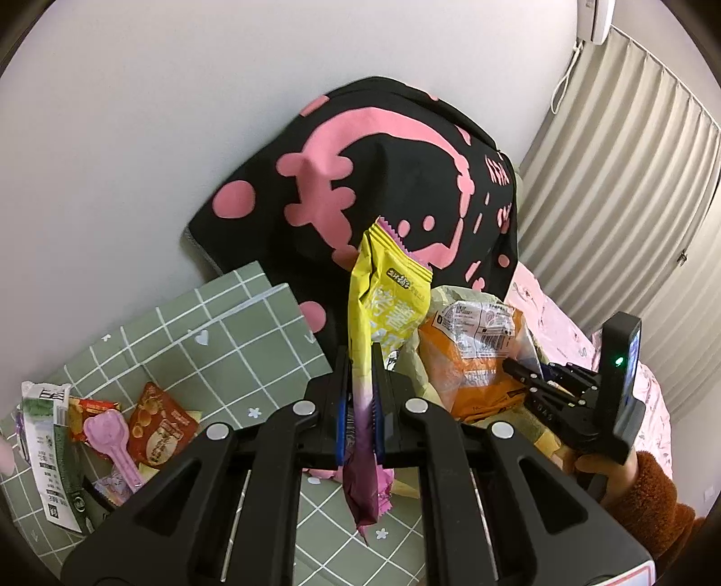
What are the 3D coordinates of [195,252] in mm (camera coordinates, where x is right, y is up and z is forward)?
(-171, 40, 258)

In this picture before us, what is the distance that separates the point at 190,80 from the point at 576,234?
212.2 centimetres

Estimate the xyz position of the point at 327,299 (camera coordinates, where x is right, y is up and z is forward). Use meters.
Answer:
(-0.034, -0.011, 0.330)

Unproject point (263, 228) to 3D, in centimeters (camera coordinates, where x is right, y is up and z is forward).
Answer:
(-9.6, 6.4, 27.2)

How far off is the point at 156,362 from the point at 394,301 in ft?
0.792

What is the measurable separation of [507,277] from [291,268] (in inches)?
35.83

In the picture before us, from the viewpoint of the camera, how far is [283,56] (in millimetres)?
174

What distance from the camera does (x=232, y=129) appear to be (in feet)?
0.651

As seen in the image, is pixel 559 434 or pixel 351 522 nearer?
pixel 559 434

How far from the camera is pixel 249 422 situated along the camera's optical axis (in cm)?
26.5

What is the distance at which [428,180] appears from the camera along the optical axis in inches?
12.12

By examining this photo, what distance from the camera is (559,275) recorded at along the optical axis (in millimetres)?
1638

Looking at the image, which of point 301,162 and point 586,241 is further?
point 586,241

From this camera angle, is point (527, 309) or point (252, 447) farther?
point (527, 309)

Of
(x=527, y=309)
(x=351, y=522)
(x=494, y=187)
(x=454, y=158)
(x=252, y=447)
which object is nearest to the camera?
(x=252, y=447)

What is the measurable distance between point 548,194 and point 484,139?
54.05 inches

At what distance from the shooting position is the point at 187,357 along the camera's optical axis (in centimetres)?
22.8

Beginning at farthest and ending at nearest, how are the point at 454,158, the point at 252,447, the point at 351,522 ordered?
1. the point at 454,158
2. the point at 351,522
3. the point at 252,447

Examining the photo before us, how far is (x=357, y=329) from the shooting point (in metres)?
0.098

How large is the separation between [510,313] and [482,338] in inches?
1.89

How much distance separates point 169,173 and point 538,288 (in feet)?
5.249

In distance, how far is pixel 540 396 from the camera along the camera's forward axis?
0.637ft

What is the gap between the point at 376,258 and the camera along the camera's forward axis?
4.39 inches
